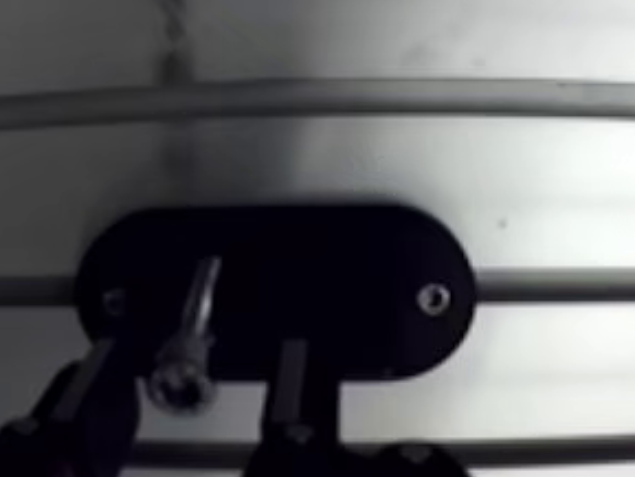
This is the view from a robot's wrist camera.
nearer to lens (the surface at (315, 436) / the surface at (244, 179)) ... The surface at (315, 436)
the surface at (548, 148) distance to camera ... 21.1cm
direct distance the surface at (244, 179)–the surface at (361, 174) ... 3.0cm
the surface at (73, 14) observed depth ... 20.9cm
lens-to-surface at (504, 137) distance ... 21.1cm
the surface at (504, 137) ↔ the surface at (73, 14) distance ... 11.6cm
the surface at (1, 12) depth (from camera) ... 20.9cm
